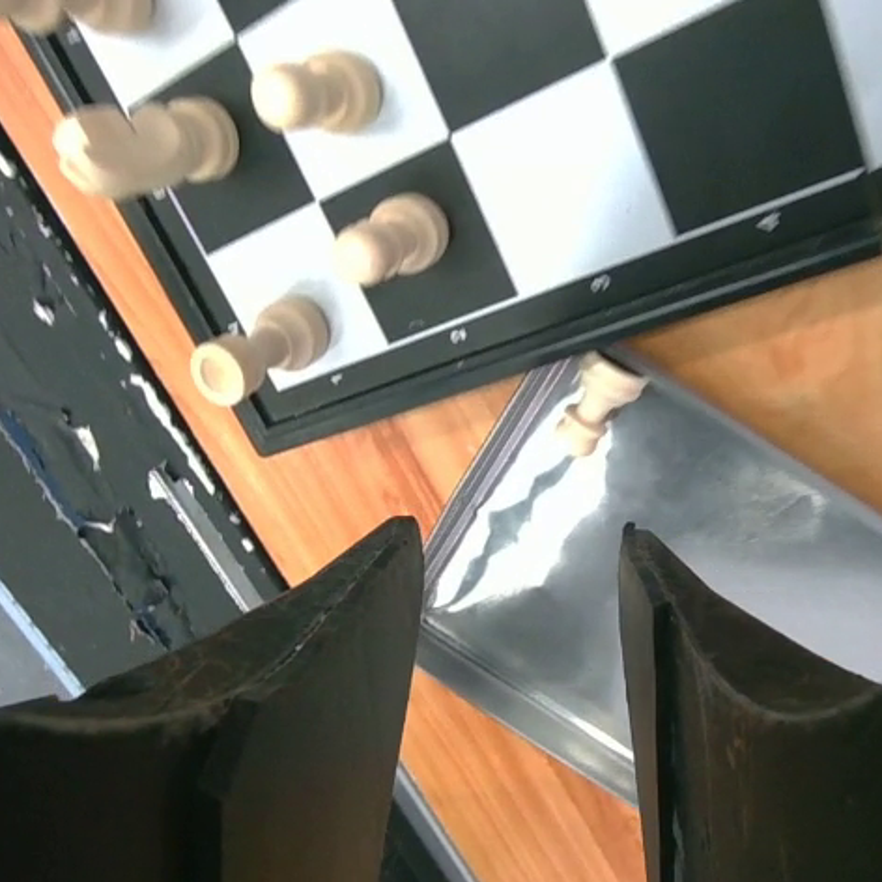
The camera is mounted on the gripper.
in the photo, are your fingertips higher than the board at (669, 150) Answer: No.
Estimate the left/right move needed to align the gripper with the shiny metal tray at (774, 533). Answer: 0.063 metres to the right.
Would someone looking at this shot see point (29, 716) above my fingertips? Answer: No.
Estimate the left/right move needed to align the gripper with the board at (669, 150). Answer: 0.029 metres to the right.
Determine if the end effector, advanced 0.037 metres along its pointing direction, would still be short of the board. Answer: Yes.
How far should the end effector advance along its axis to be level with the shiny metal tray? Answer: 0.030 metres.
